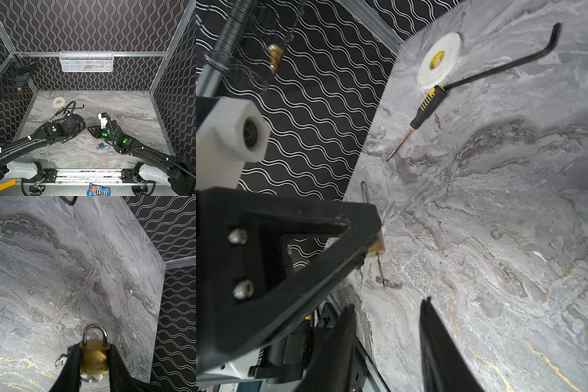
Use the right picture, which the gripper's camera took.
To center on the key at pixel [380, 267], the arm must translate left.
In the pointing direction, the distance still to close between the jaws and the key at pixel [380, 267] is 253 millimeters.
